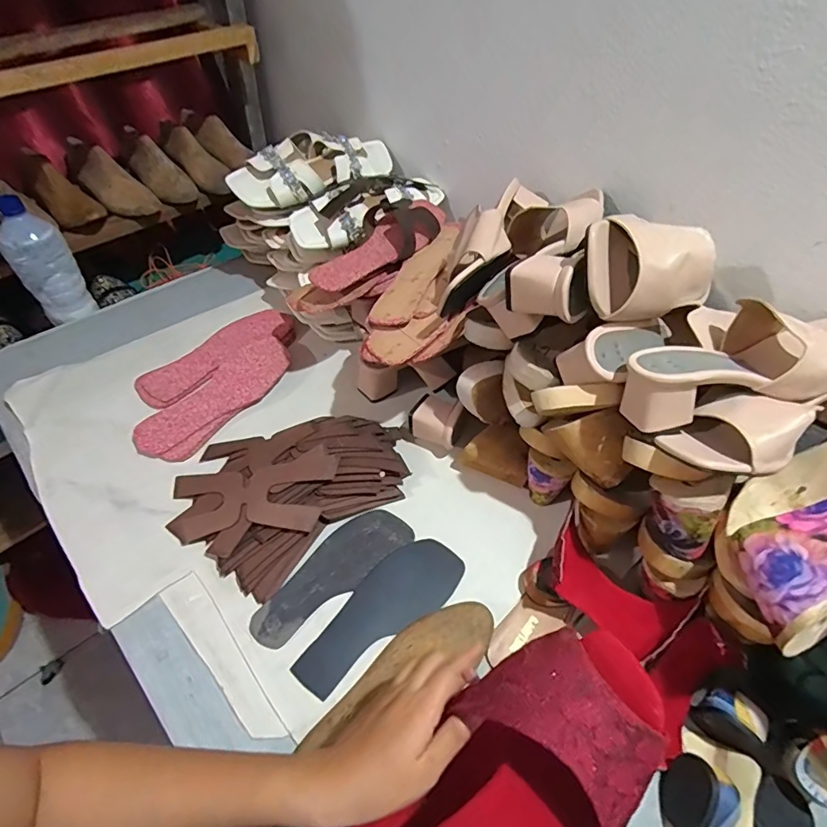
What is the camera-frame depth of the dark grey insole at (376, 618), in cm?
54.3
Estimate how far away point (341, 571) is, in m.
0.56
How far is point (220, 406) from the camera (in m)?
0.69
